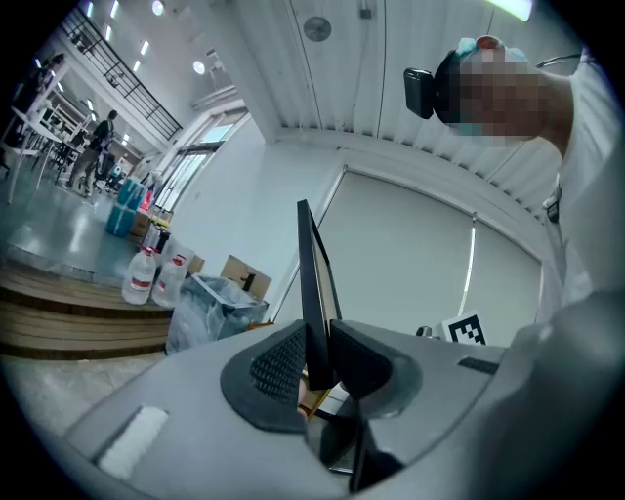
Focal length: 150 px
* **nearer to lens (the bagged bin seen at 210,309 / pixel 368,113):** The bagged bin seen at 210,309
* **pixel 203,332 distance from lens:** 0.73 m
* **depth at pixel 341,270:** 1.44 m
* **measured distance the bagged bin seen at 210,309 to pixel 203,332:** 0.17 m
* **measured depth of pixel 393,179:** 1.57 m
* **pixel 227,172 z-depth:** 1.92 m
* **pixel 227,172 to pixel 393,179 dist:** 2.33 m
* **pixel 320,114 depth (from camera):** 1.44 m
